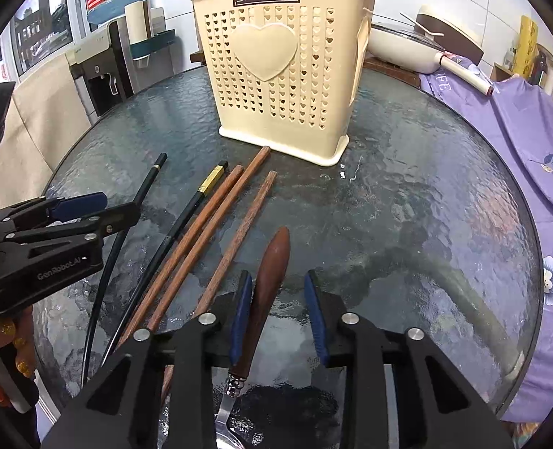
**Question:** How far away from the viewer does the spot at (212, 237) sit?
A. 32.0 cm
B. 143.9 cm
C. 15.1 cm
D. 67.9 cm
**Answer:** C

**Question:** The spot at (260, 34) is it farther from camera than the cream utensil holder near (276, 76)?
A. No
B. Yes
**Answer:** A

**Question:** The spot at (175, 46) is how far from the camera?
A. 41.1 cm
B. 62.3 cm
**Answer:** B

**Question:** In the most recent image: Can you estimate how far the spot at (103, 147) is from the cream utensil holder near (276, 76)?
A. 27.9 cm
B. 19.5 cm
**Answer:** A

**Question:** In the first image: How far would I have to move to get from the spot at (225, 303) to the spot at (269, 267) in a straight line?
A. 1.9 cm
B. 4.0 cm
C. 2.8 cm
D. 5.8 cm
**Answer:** B

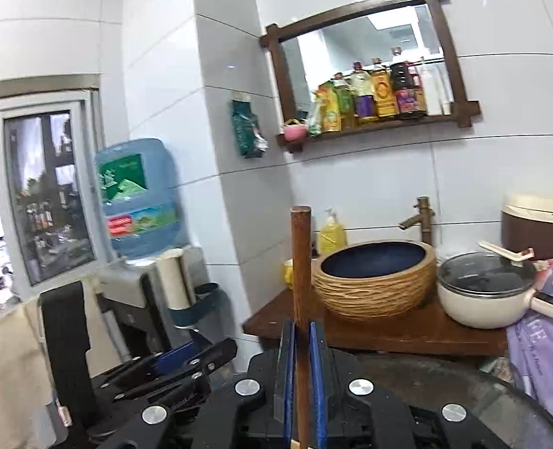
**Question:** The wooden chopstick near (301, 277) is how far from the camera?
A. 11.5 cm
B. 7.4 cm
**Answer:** A

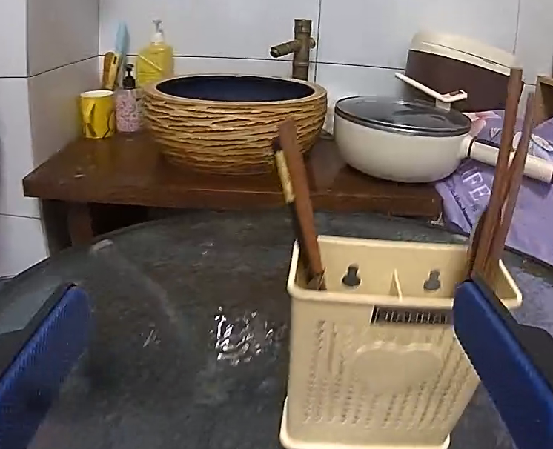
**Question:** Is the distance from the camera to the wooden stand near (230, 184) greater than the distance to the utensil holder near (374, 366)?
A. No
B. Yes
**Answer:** B

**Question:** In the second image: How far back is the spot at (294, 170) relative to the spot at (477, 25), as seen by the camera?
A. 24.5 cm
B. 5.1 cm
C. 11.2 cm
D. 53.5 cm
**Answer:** D

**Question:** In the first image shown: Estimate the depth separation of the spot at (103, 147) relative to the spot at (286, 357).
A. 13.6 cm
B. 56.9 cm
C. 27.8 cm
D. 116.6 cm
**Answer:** A

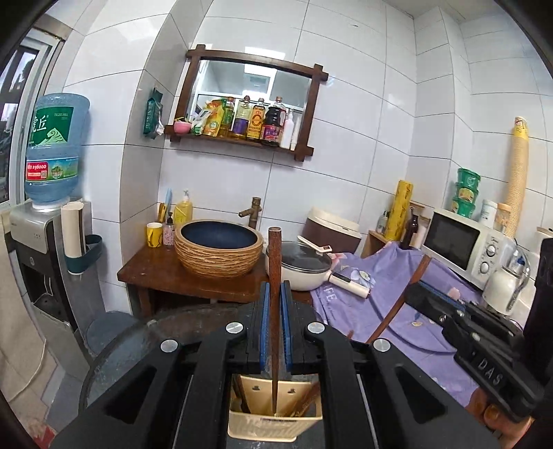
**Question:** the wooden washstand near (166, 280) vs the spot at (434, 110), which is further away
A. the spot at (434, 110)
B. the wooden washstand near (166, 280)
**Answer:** A

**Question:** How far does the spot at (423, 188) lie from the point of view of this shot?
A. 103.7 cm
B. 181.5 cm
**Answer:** A

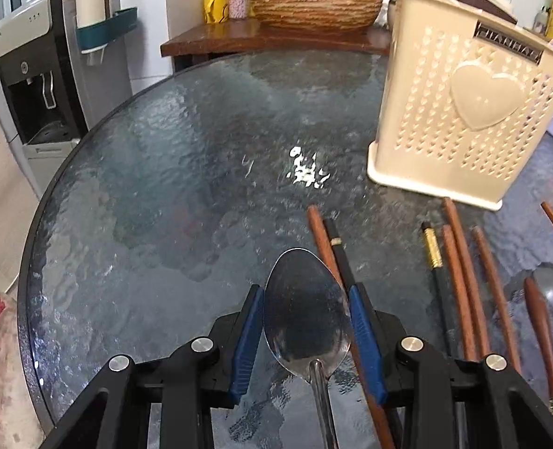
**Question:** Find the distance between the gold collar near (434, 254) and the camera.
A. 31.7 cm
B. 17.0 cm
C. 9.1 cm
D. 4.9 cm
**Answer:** B

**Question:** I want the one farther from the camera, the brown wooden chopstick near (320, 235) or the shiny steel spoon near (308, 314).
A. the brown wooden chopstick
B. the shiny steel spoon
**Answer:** A

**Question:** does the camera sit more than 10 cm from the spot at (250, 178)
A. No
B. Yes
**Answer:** B

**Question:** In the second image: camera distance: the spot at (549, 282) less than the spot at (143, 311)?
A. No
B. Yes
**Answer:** B

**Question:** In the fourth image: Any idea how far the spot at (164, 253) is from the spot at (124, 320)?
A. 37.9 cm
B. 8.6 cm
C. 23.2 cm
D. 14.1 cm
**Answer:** A

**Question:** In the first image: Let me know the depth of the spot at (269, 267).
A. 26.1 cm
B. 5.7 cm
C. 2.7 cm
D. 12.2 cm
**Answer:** D

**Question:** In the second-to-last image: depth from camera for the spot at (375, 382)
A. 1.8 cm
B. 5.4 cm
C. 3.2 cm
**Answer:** B

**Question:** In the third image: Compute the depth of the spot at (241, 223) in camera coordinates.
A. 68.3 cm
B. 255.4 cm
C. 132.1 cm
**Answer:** A

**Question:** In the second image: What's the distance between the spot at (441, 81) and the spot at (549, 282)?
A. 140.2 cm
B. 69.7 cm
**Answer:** B

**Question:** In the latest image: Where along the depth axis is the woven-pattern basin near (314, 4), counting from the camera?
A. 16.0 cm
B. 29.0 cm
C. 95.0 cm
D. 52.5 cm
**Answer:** D

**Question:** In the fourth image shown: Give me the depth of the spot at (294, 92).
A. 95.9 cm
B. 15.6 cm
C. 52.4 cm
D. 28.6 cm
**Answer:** A

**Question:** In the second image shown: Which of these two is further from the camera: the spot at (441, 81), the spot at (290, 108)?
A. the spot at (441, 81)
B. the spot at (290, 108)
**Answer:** B

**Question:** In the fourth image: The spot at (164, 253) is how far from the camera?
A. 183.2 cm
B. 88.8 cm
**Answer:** B

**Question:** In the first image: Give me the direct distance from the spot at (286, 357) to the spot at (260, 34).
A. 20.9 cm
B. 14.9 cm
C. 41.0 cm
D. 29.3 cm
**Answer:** A

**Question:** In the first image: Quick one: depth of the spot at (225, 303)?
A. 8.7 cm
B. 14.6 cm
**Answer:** A

